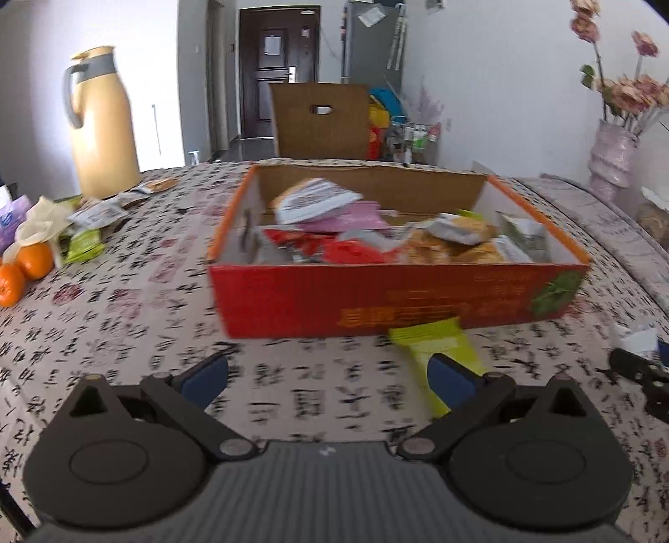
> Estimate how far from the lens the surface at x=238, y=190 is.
Close to 29 centimeters.
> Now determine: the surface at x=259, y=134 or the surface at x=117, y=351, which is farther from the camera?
I think the surface at x=259, y=134.
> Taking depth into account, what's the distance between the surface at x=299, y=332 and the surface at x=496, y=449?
About 18 centimeters, straight-line.
